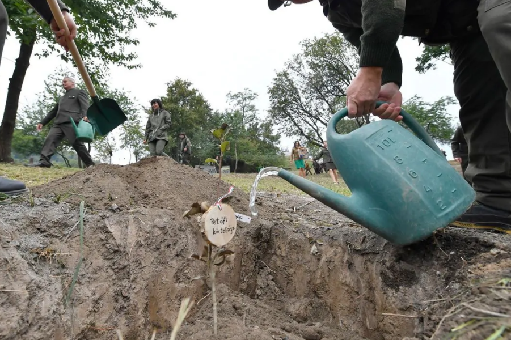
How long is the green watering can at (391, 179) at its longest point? My estimate is 49.9 cm.
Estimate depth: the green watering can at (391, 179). Approximately 90.5 cm.
